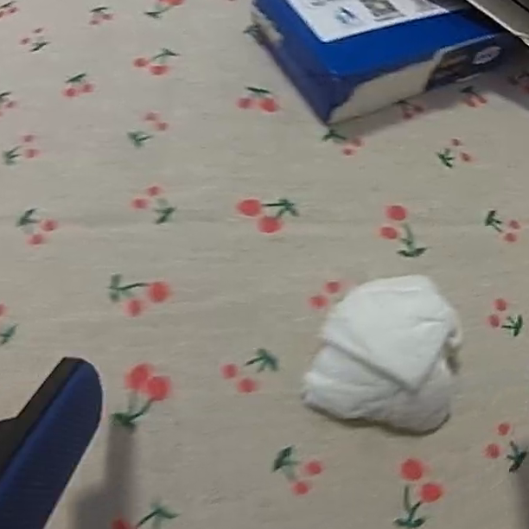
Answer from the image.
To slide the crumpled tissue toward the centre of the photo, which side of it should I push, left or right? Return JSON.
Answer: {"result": "right"}
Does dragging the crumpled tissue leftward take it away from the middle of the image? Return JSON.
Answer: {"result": "no"}
